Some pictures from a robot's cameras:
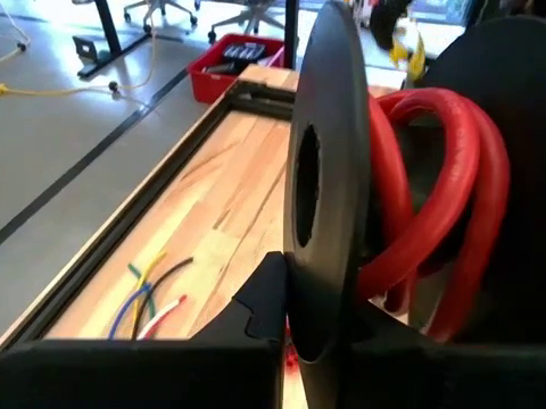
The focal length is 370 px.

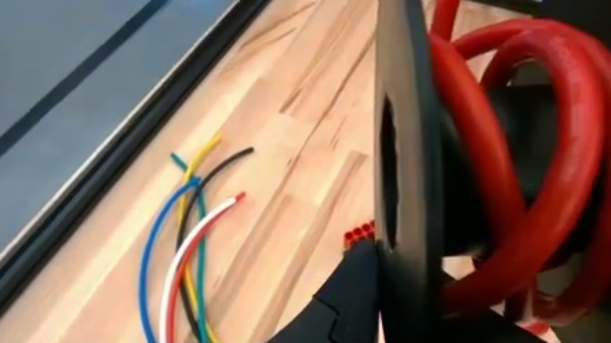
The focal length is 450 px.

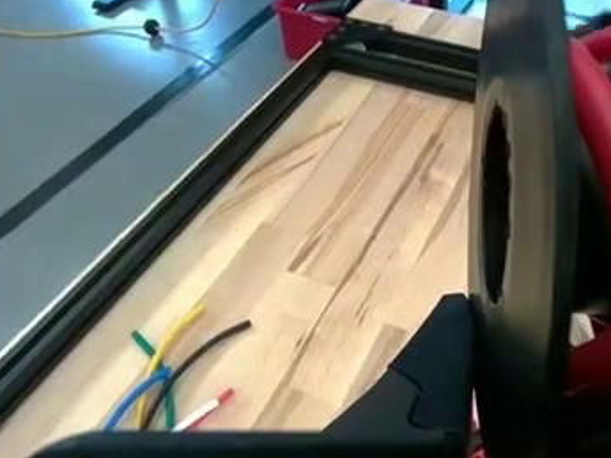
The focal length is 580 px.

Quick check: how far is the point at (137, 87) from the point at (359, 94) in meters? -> Going straight from the point at (137, 87) to the point at (359, 94) covers 1.775 meters.
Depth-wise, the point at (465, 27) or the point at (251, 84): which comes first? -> Between the point at (465, 27) and the point at (251, 84), the lens is nearest to the point at (465, 27).
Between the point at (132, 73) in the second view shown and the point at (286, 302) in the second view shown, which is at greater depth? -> Comparing how far the point at (132, 73) in the second view shown and the point at (286, 302) in the second view shown are from the camera, the farther is the point at (132, 73) in the second view shown.
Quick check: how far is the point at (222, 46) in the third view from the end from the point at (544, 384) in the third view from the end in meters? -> Straight-line distance, the point at (222, 46) in the third view from the end to the point at (544, 384) in the third view from the end: 2.552 meters.
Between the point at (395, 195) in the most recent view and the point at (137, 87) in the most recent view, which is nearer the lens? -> Of the point at (137, 87) in the most recent view and the point at (395, 195) in the most recent view, the camera is closer to the point at (395, 195) in the most recent view.
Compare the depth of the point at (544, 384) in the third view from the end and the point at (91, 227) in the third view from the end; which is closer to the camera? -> Between the point at (544, 384) in the third view from the end and the point at (91, 227) in the third view from the end, the lens is nearest to the point at (544, 384) in the third view from the end.
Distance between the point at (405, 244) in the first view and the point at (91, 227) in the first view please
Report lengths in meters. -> The estimated distance from the point at (91, 227) in the first view to the point at (405, 244) in the first view is 1.699 meters.
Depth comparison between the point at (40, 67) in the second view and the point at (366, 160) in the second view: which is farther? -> Comparing the point at (366, 160) in the second view and the point at (40, 67) in the second view, the more distant object is the point at (40, 67) in the second view.
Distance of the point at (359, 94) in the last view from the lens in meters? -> The z-distance from the camera to the point at (359, 94) in the last view is 0.596 meters.
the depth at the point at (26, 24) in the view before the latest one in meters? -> The estimated depth of the point at (26, 24) in the view before the latest one from the camera is 1.989 meters.
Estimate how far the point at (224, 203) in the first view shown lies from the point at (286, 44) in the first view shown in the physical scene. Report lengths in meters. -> The point at (286, 44) in the first view shown and the point at (224, 203) in the first view shown sit about 1.910 meters from each other.
